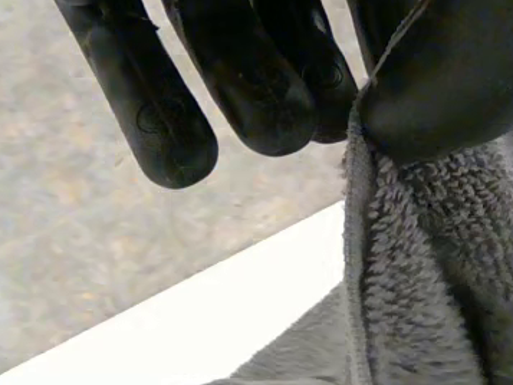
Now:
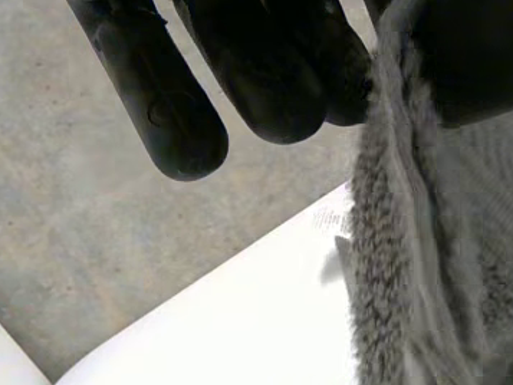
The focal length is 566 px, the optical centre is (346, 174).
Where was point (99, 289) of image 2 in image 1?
out of view
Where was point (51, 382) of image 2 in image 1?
out of view
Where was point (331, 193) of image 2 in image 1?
[208, 270]
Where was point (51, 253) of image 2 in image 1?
out of view
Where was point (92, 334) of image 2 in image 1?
out of view
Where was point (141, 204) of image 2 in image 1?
[17, 264]
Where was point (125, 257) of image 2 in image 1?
out of view
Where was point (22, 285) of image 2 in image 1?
out of view
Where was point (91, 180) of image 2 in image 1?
out of view
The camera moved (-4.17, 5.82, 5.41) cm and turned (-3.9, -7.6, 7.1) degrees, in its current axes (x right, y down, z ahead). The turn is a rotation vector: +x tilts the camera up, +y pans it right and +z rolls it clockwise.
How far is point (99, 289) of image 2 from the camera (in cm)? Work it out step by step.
In image 1: out of view, so can't triangulate
Estimated depth ≈ 58.2 cm
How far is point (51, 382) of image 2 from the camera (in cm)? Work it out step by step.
In image 1: out of view, so can't triangulate
Estimated depth ≈ 58.2 cm
